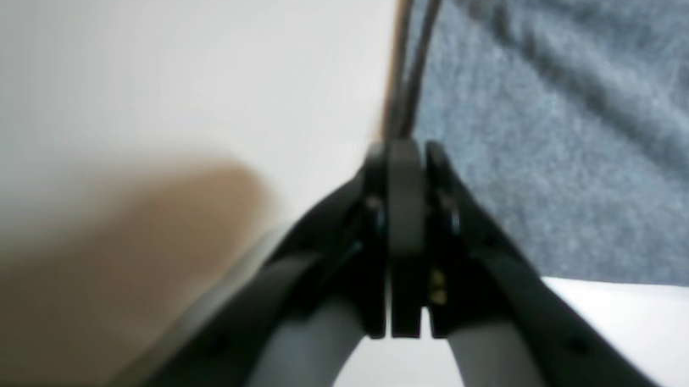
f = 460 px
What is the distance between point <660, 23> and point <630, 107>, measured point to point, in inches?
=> 1.6 in
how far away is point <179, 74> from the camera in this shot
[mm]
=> 171 mm
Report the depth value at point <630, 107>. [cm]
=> 17.4 cm
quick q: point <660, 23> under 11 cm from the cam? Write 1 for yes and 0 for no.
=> 0
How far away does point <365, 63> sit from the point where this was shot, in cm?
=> 17.5 cm
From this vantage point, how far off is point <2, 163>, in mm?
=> 163 mm
